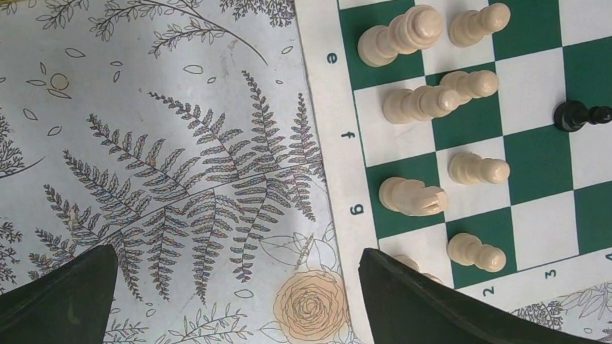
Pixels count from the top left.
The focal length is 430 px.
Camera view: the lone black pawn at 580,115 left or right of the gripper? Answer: right
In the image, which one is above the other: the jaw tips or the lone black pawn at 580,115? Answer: the lone black pawn at 580,115
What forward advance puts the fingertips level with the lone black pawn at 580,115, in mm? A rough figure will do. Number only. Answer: 86
